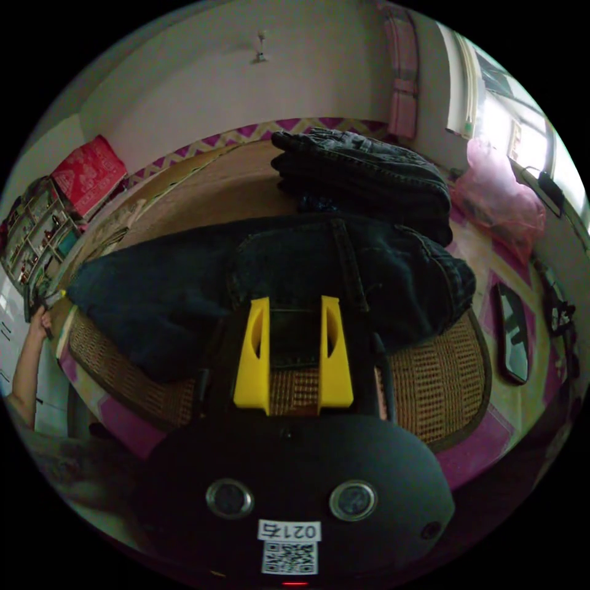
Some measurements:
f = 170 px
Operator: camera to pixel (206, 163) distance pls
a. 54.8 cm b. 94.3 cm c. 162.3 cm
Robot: b
